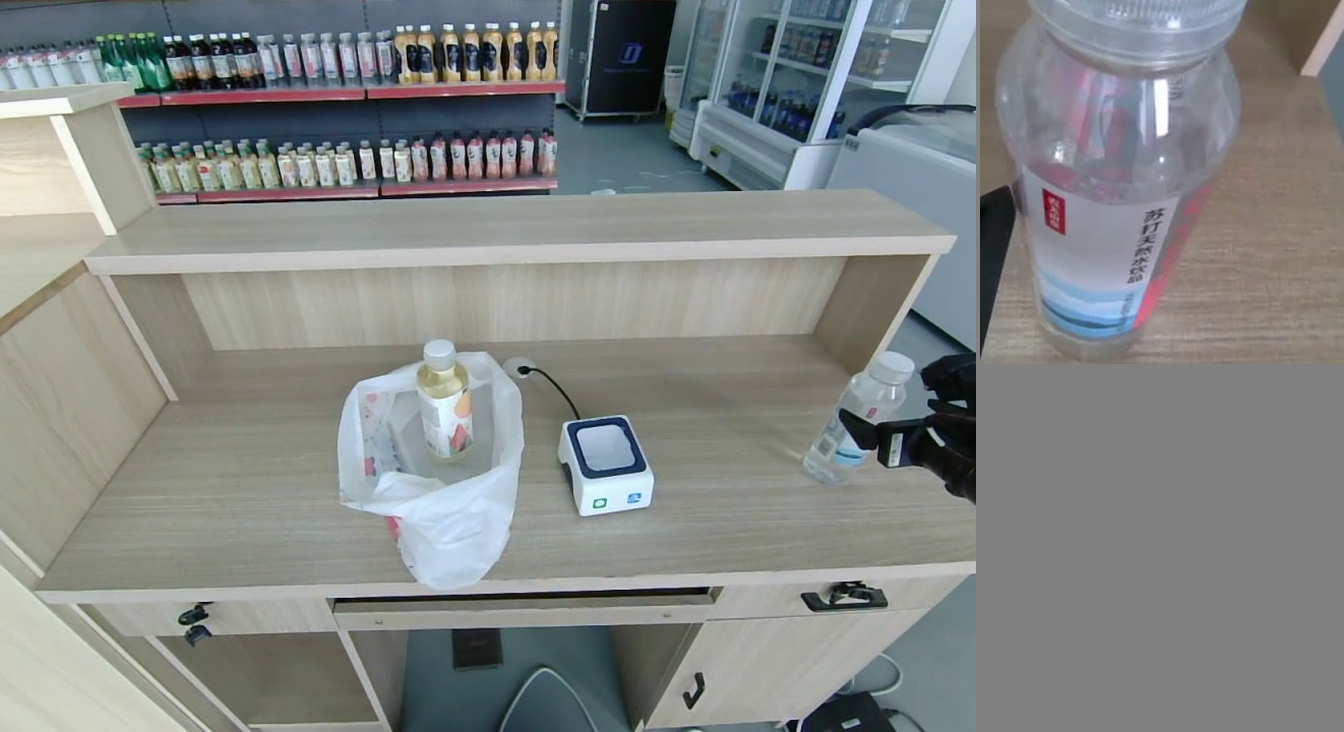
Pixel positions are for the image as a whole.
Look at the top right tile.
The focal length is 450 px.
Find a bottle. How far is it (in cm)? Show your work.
Position in the image: (1120, 182)
Opposite edges: (1011, 154), (1212, 172)
Span in pixels = sqrt((1212 - 1011)^2 + (172 - 154)^2) = 202 px
Physical span: about 4.7 cm
Depth = focal length * physical span / span in pixels = 450 * 4.7 / 202 = 10.5 cm
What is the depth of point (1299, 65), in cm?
37.6
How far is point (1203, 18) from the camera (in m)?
0.077
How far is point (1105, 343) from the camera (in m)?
0.196
